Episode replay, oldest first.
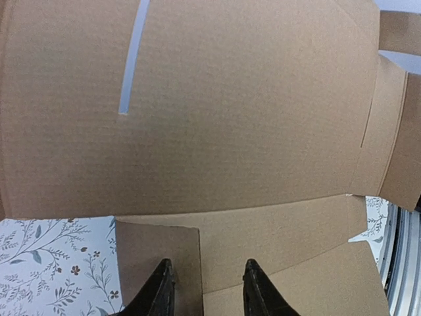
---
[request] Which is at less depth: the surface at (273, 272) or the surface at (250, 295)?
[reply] the surface at (250, 295)
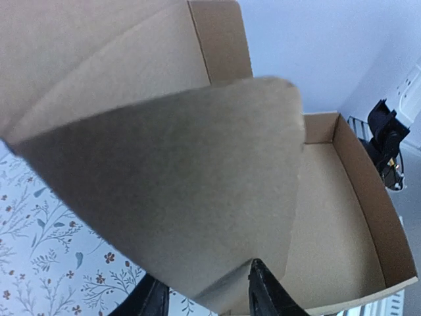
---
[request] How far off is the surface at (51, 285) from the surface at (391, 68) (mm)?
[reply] 865 millimeters
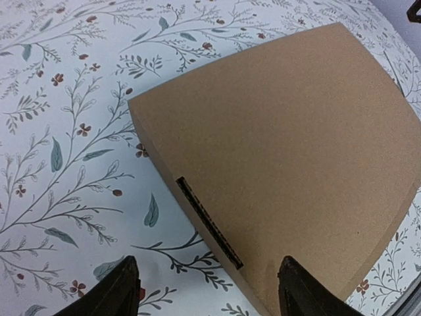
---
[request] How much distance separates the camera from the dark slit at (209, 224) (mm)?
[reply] 116 millimeters
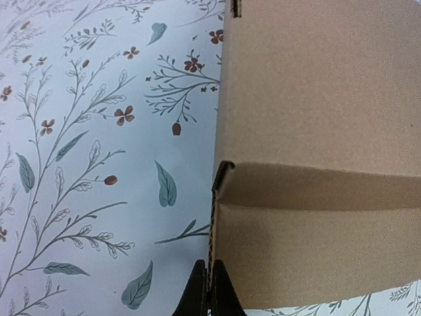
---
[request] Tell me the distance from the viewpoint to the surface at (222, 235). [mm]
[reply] 106 millimeters
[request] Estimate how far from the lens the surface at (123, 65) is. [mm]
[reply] 148 millimeters
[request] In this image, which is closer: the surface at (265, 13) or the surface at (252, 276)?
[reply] the surface at (265, 13)
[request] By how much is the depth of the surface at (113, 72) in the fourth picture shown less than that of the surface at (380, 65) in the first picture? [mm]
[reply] 45 millimeters
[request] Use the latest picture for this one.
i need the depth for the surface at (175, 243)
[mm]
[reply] 112 millimeters
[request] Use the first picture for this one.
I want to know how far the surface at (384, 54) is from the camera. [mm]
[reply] 186 millimeters
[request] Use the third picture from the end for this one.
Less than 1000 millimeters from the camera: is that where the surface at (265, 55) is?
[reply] yes
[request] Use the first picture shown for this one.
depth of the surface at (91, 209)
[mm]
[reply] 93 millimeters
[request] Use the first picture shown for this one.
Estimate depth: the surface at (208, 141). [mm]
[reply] 122 millimeters
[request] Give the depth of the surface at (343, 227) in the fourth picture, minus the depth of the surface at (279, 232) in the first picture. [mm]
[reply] -68 millimeters
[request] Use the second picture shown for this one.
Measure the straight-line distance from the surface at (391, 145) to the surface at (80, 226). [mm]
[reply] 566 millimeters
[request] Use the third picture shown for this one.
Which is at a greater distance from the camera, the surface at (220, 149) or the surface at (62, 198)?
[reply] the surface at (62, 198)
